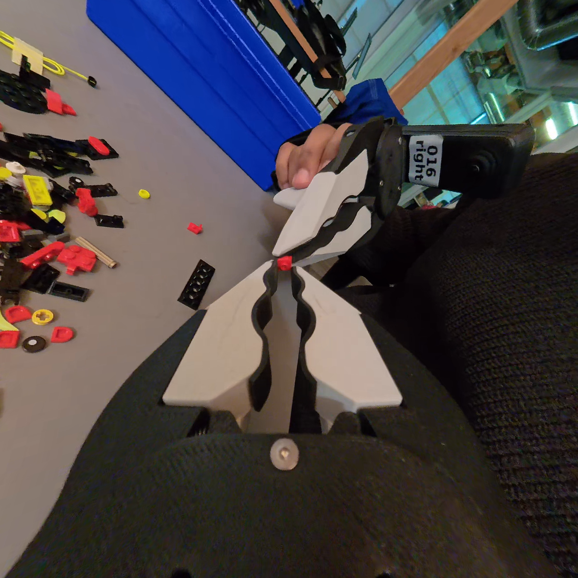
From the viewpoint of this photo, pixel 441,276 is 22.9cm away.
The camera is separated from pixel 1,383 by 10.6cm.
The distance from the camera to pixel 151,190 is 21.6cm.
From the look of it, pixel 303,41 is 121.4cm from the camera.
Of the two, pixel 29,185 and pixel 392,144, the farther is pixel 392,144.
Measured from the camera, pixel 263,65 is 41.8cm away.
Pixel 151,190 and pixel 392,144 sit about 20.7cm from each other.
